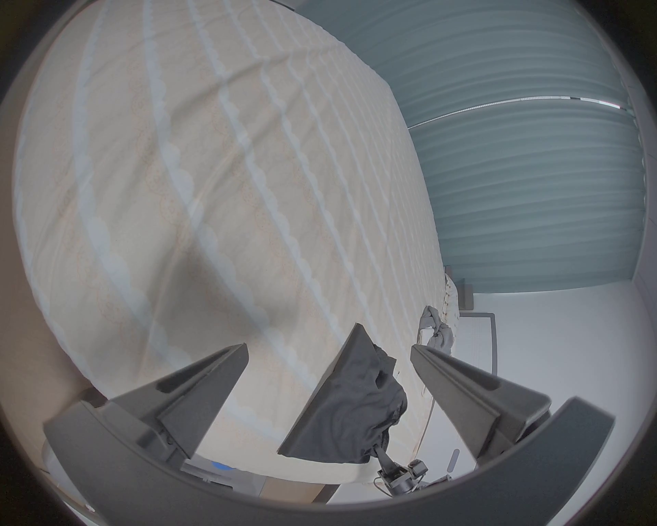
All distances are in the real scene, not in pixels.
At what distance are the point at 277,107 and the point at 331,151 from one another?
110 millimetres

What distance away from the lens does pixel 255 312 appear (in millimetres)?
154

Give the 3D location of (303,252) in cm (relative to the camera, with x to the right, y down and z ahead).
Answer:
(-2.8, -1.3, 20.7)

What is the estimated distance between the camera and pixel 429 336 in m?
0.57

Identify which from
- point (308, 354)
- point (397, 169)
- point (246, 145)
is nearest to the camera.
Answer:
point (246, 145)

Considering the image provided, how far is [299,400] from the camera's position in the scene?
181 millimetres

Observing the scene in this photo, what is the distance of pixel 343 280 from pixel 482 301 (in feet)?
6.46

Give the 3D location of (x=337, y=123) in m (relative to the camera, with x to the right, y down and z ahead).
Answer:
(0.019, -0.262, 0.280)

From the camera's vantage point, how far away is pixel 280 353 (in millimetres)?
170

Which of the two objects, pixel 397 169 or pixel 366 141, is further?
pixel 397 169

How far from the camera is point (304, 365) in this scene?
0.635 feet

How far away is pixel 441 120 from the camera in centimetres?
91.7

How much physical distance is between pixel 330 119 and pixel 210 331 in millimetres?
356

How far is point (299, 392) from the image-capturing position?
18.2 centimetres

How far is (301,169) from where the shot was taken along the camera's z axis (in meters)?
0.21

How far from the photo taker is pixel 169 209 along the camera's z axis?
0.10m

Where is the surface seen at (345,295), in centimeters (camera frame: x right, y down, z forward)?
(2.7, 4.8, 26.2)

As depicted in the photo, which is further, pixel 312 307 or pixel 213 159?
pixel 312 307

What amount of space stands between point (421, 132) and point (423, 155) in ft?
0.59

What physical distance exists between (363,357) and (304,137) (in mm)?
343

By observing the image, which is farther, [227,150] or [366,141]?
[366,141]

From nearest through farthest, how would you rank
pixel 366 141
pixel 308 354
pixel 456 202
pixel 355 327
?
1. pixel 308 354
2. pixel 355 327
3. pixel 366 141
4. pixel 456 202

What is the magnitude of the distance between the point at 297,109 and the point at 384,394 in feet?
1.72
